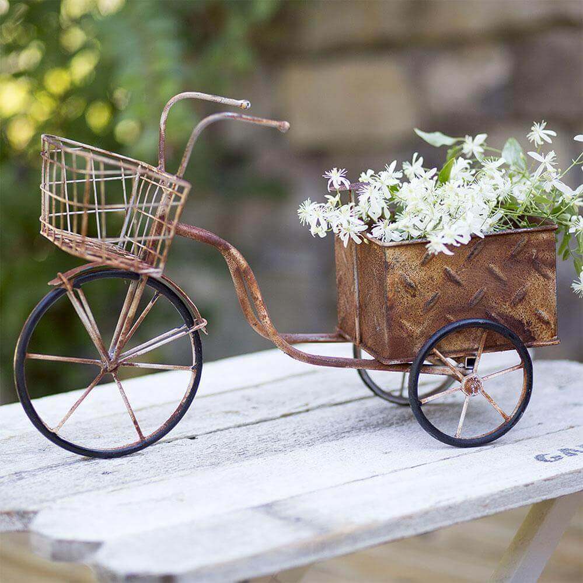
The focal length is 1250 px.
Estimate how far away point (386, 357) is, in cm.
125.4
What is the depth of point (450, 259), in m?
1.244
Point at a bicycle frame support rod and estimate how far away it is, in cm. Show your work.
Location: (264, 321)
Endpoints: (175, 232), (451, 374)
Span in the image = √((451 - 175)² + (374 - 232)²) = 310 px
Real span ≈ 31.8 cm
Distance = focal length × real span / span in the image = 1250 × 31.8 / 310 = 128.2 cm
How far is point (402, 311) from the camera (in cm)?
124.6
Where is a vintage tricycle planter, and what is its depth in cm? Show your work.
Location: (370, 297)
Endpoints: (43, 231), (554, 342)
Span in the image = √((554 - 43)² + (342 - 231)²) = 523 px
Real span ≈ 52.9 cm
Distance = focal length × real span / span in the image = 1250 × 52.9 / 523 = 126.4 cm
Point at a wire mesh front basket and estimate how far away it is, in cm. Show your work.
Location: (108, 206)
Endpoints: (42, 170), (171, 240)
Span in the image = √((171 - 42)² + (240 - 170)²) = 147 px
Real span ≈ 14.4 cm
Distance = focal length × real span / span in the image = 1250 × 14.4 / 147 = 122.4 cm
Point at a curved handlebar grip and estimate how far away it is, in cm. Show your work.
Location: (225, 116)
Endpoints: (187, 144), (287, 122)
Span in the image = √((287 - 187)² + (144 - 122)²) = 102 px
Real span ≈ 9.8 cm
Distance = focal length × real span / span in the image = 1250 × 9.8 / 102 = 120.1 cm
